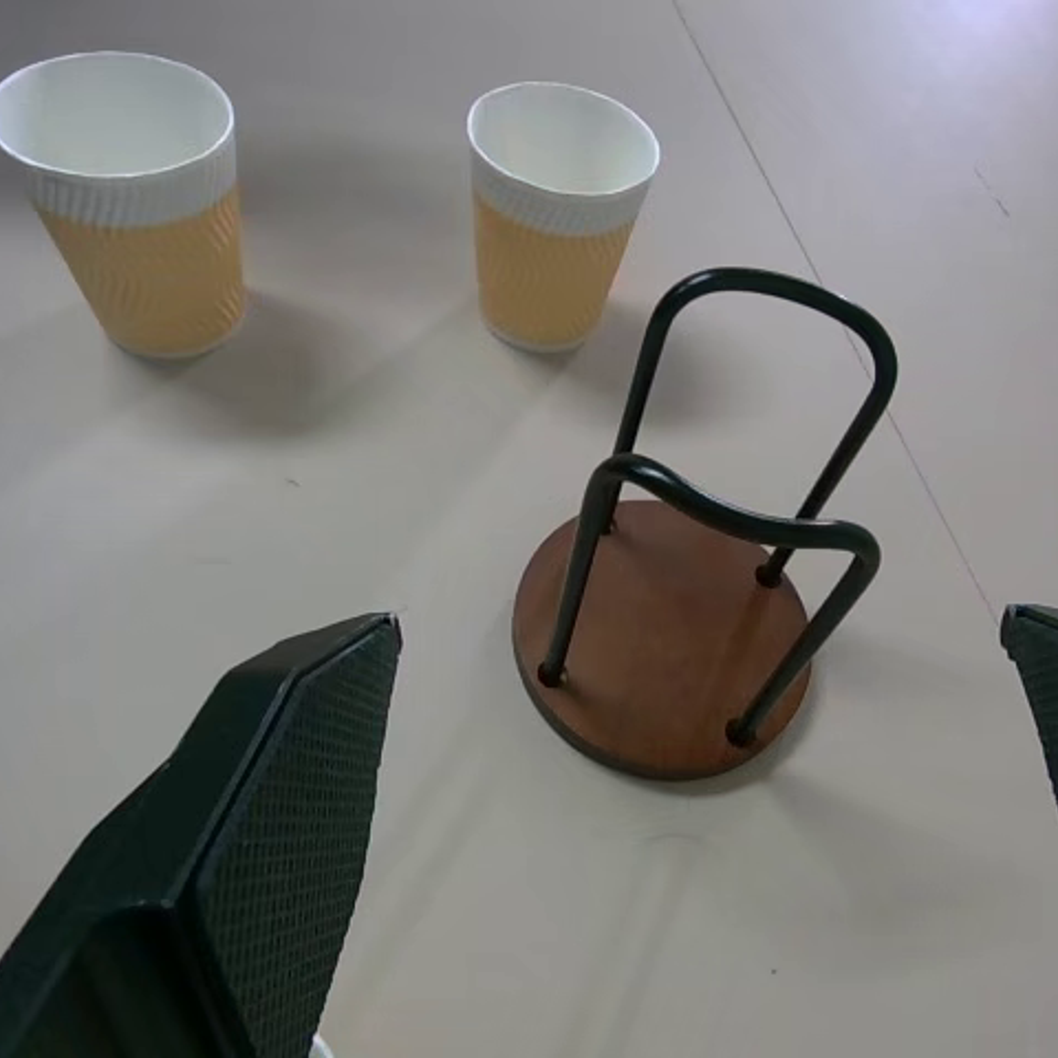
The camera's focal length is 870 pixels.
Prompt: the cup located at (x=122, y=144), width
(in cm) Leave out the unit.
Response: 6.8

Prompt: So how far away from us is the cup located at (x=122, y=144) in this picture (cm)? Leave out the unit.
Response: 30.9

